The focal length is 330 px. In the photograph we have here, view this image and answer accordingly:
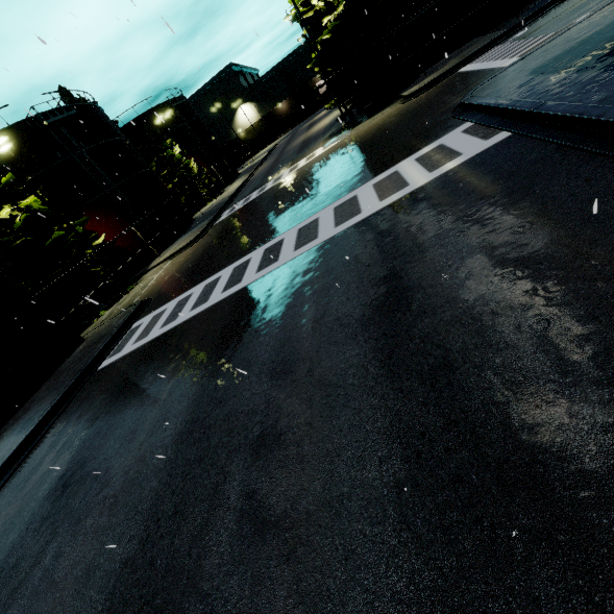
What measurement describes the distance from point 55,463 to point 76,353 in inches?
344

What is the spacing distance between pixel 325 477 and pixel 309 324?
3.01 metres

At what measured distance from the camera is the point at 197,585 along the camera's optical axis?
137 inches

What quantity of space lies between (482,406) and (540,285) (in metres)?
1.74

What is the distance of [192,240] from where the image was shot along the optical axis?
23061 millimetres

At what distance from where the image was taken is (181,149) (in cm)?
4121

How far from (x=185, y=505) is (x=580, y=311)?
17.2ft

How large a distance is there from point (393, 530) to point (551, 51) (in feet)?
42.7

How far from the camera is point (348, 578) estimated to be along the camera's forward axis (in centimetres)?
274

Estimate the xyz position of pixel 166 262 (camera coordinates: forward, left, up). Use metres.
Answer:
(23.40, 9.74, 3.13)

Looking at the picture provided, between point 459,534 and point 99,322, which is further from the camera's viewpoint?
point 99,322

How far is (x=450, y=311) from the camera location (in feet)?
14.3

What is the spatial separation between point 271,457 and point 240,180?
43.4m

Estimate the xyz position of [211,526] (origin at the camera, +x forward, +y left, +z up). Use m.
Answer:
(3.95, 1.12, -2.59)

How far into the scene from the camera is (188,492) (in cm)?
463

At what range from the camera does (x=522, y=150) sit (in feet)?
21.5

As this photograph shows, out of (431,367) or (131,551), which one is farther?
(131,551)

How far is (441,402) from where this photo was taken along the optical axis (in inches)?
136

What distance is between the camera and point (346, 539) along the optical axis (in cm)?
298

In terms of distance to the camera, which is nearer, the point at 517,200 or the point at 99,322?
the point at 517,200

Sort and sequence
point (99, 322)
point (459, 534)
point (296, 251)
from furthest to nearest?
point (99, 322), point (296, 251), point (459, 534)

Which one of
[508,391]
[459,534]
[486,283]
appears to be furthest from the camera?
[486,283]

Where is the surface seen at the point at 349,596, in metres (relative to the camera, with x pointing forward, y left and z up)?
(2.64, -0.34, -2.30)
